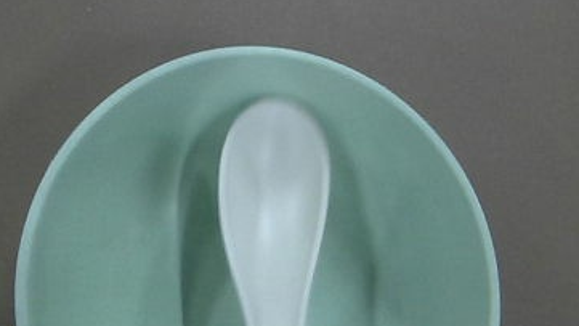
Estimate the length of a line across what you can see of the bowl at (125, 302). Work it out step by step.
True span ≈ 13.4 cm
Edge pixels: (18, 262), (494, 262)
Span in pixels = 494 - 18 = 476 px
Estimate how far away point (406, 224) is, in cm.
23.8
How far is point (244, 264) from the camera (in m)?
0.232
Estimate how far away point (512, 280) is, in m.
0.273
